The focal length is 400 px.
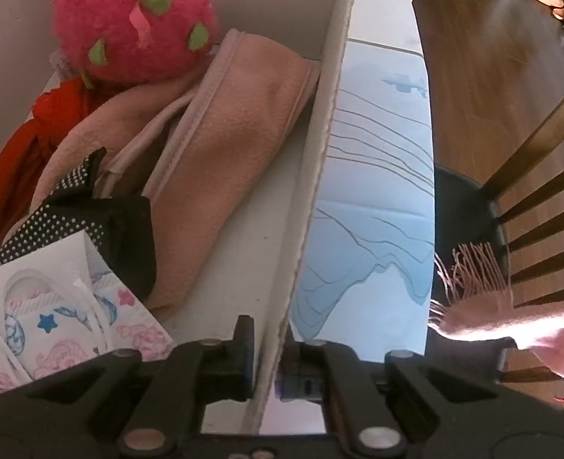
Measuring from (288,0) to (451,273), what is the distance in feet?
1.631

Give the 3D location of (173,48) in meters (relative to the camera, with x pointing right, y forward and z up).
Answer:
(-0.051, 0.171, 0.085)

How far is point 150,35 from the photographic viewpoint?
6.26 inches

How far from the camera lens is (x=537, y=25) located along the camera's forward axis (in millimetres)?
1722

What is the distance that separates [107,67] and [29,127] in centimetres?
6.7

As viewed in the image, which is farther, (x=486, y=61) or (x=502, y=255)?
(x=486, y=61)

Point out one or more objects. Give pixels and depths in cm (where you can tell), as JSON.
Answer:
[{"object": "pink fleece", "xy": [219, 155], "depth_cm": 20.1}, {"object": "strawberry plush", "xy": [134, 8], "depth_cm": 15.3}, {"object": "cardboard box", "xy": [321, 166]}, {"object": "patterned pouch", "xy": [54, 326]}]

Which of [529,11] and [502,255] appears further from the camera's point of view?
[529,11]

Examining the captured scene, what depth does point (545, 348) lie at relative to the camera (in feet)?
1.206

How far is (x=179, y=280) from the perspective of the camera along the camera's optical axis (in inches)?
7.53

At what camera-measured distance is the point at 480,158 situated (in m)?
1.240

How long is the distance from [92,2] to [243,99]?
0.309ft

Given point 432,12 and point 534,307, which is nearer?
point 534,307

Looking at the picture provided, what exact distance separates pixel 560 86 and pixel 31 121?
2107mm

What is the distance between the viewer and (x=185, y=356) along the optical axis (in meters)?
0.084

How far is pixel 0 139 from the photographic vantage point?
211mm

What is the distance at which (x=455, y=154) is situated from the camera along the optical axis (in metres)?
1.233

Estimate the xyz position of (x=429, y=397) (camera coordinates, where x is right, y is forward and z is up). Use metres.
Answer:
(0.028, 0.066, -0.031)
